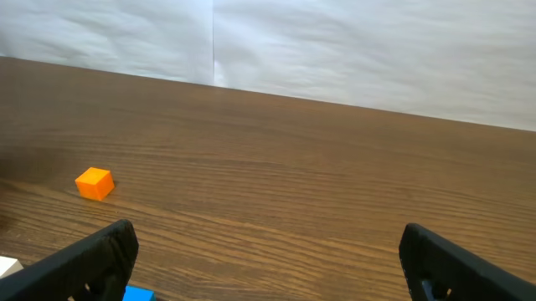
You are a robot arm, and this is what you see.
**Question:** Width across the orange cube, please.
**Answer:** The orange cube: about 4.1 cm.

